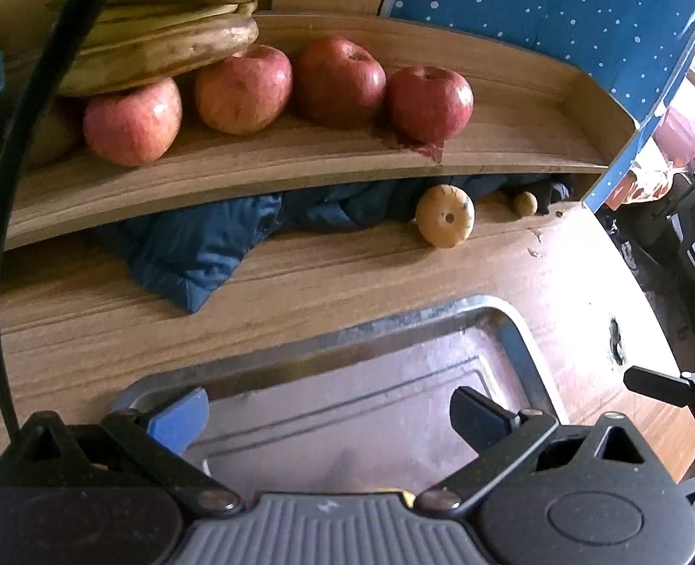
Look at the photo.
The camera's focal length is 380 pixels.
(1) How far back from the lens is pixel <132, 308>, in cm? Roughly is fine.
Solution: roughly 23cm
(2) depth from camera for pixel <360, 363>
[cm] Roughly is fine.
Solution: roughly 25cm
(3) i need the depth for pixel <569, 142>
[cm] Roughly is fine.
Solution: roughly 36cm
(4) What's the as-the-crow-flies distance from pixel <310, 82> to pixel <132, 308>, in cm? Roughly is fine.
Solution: roughly 20cm
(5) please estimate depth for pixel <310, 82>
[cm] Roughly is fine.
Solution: roughly 23cm
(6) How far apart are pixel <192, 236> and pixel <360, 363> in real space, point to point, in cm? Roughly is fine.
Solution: roughly 14cm
